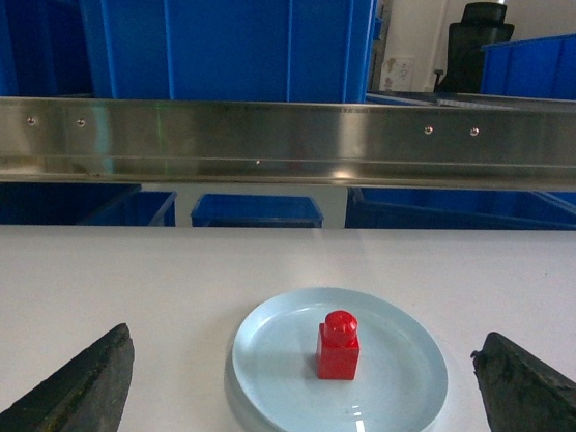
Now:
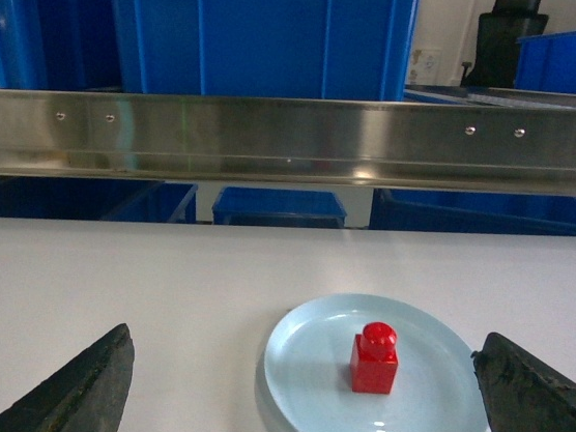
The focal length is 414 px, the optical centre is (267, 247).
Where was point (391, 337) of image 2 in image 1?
[352, 324]
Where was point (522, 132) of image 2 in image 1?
[477, 131]
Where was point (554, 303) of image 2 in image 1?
[512, 292]
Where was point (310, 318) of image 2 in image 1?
[278, 311]
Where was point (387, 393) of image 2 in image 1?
[351, 378]
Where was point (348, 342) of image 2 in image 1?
[314, 332]
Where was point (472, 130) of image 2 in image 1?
[430, 129]
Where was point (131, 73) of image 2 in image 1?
[101, 79]
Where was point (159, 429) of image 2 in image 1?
[130, 420]
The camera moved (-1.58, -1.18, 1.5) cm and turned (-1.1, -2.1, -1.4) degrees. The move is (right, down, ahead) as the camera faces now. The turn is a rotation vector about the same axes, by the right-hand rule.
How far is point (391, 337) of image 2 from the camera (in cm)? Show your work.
Same point in image 1: (352, 324)
Lens distortion: small
With the camera's turn undone = (352, 324) rotated by (1.1, 2.1, 1.4) degrees = (366, 319)
Disparity in x = 366 - 391 = -25 px
Pixels from centre = 366 - 267 = 99 px
Depth = (focal length * move right - pixels from centre * move ahead) / disparity = (414 * (-1.58) - 99 * 1.5) / (-25) = (-654.12 - 148.5) / (-25) = -802.62 / (-25) = 32.1 cm
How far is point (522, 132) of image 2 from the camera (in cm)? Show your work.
Same point in image 1: (477, 131)
Lens distortion: small
With the camera's turn undone = (477, 131) rotated by (1.1, 2.1, 1.4) degrees = (501, 125)
Disparity in x = 501 - 522 = -21 px
Pixels from centre = 501 - 267 = 234 px
Depth = (focal length * move right - pixels from centre * move ahead) / disparity = (414 * (-1.58) - 234 * 1.5) / (-21) = (-654.12 - 351) / (-21) = -1005.12 / (-21) = 47.9 cm
